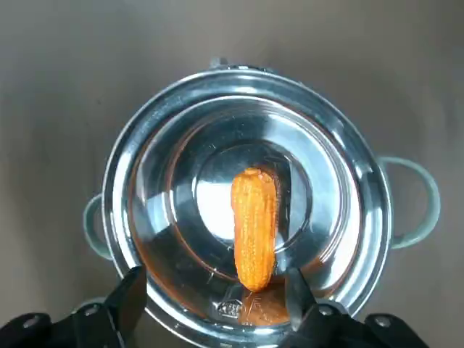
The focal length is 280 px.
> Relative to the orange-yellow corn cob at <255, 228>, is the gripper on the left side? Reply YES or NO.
YES.
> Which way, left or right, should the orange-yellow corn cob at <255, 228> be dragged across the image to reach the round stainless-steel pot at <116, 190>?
left
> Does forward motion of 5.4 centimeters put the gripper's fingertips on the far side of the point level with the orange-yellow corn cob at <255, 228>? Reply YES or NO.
NO.
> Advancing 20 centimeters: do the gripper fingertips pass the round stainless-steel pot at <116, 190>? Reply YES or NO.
YES.
